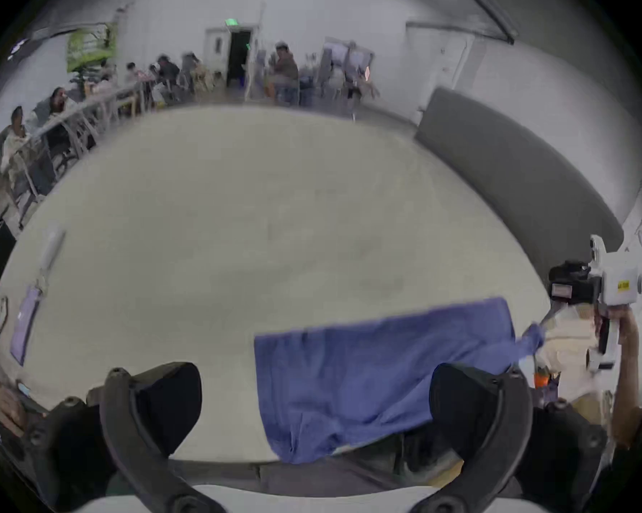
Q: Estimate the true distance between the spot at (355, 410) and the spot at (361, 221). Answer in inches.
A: 13.8
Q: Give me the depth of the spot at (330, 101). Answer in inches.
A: 201.9
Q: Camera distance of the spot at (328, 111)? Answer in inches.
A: 150.7
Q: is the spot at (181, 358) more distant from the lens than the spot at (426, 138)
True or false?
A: false
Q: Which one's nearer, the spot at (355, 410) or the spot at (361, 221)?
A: spot at (355, 410)
